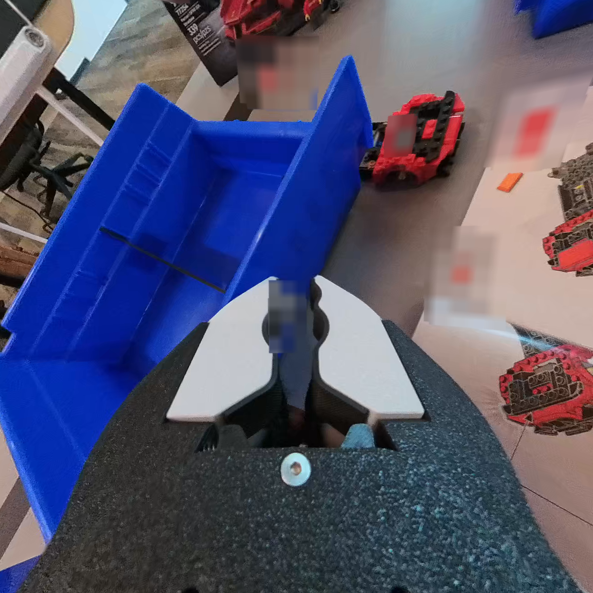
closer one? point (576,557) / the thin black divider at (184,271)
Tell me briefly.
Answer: Looks like point (576,557).
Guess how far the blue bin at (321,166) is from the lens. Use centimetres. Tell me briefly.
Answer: 14 centimeters from the camera.
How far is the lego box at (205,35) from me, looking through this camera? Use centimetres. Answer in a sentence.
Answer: I'd say 33 centimeters.
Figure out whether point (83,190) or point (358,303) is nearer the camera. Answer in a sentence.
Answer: That would be point (358,303).
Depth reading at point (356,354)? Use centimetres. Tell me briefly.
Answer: Roughly 8 centimeters.
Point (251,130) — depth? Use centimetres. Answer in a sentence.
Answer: The camera is 22 centimeters from point (251,130).
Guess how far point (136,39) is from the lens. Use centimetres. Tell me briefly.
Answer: 271 centimeters from the camera.
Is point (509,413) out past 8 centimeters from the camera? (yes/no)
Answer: yes
